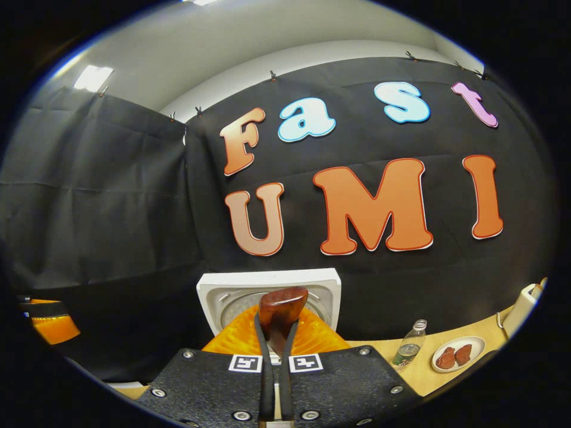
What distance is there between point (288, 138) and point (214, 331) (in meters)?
0.69

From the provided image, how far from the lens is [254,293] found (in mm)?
250

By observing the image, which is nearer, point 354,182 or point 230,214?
point 354,182

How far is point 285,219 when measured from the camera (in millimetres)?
650

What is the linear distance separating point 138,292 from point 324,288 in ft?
2.22

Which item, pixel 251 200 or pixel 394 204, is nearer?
pixel 394 204

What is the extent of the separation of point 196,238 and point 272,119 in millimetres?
725

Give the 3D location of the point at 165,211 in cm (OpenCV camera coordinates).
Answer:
(-54.2, -1.7, 73.4)

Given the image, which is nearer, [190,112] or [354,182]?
[354,182]

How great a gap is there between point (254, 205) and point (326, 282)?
527 millimetres

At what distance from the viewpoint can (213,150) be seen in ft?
2.78

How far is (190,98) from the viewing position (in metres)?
1.07

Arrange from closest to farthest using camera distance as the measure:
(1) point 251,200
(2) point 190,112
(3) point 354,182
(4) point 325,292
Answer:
(4) point 325,292 < (3) point 354,182 < (1) point 251,200 < (2) point 190,112

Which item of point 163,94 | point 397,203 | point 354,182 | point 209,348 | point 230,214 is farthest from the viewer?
point 163,94

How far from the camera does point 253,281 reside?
0.831 feet

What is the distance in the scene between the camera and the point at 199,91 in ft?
3.42

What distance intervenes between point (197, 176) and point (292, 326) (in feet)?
3.17

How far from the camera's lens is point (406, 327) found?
0.43 meters

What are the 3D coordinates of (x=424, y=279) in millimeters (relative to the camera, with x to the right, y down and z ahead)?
(428, 219, 432)

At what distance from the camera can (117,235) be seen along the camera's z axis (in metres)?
0.49

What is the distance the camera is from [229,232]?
2.644 feet

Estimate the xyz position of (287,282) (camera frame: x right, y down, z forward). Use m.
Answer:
(0.004, 0.108, 0.249)

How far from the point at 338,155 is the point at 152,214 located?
0.77m
